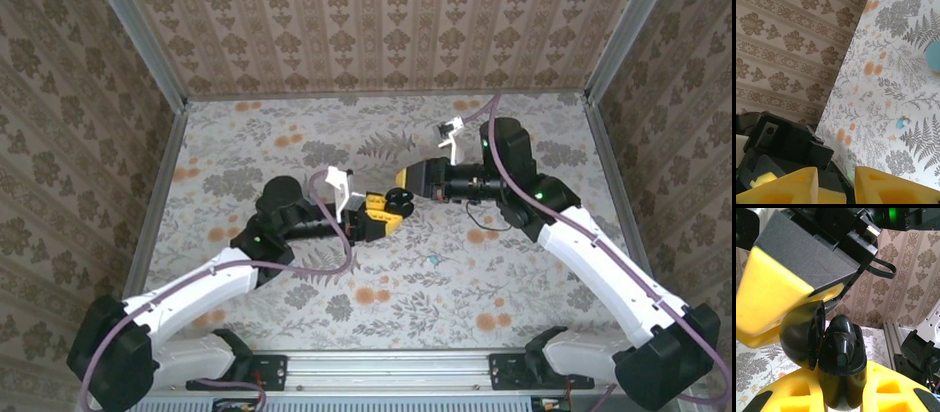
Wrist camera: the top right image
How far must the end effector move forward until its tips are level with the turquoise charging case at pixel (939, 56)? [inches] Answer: approx. 12.3 in
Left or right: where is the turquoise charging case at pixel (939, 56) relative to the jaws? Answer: right
